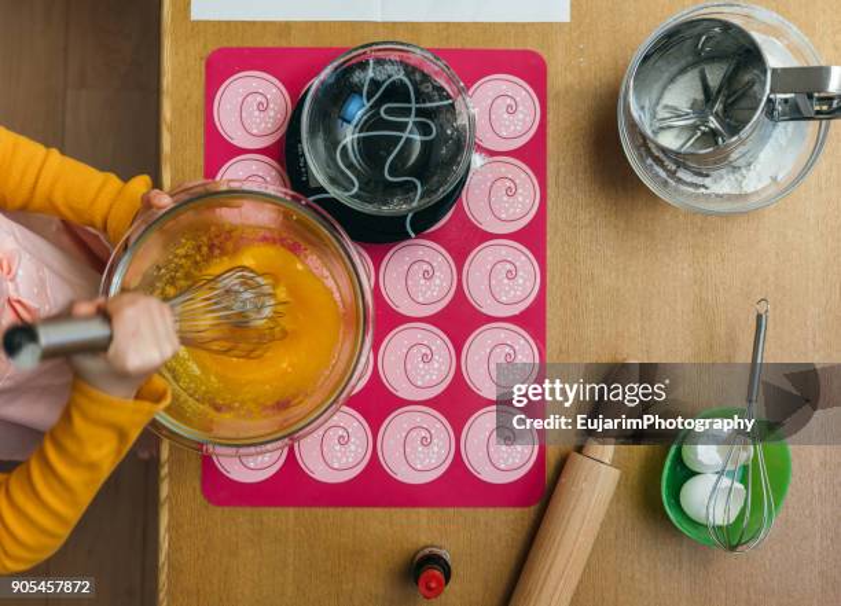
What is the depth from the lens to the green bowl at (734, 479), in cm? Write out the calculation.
Edge pixels: (725, 409), (726, 549)
Actual span across the line of sight: about 11.3 cm
Apparent span = sqrt((726 - 725)^2 + (549 - 409)^2) = 140 px
Focal length: about 770 px
Depth = focal length * actual span / apparent span = 770 * 11.3 / 140 = 62.1 cm
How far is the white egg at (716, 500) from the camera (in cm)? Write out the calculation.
Edge pixels: (678, 498), (745, 498)
Actual span across the line of sight: about 5.3 cm
Apparent span = 745 - 678 = 67 px
Depth = focal length * actual span / apparent span = 770 * 5.3 / 67 = 60.9 cm
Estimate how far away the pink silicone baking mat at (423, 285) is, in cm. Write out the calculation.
Edge pixels: (340, 48), (340, 507)
Actual span across the line of sight: about 37.7 cm
Apparent span = 507 - 48 = 459 px
Depth = focal length * actual span / apparent span = 770 * 37.7 / 459 = 63.2 cm
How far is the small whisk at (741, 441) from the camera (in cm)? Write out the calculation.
Edge pixels: (767, 299), (709, 534)
Actual span across the line of sight: about 19.5 cm
Apparent span = sqrt((767 - 709)^2 + (534 - 299)^2) = 242 px
Depth = focal length * actual span / apparent span = 770 * 19.5 / 242 = 62.0 cm
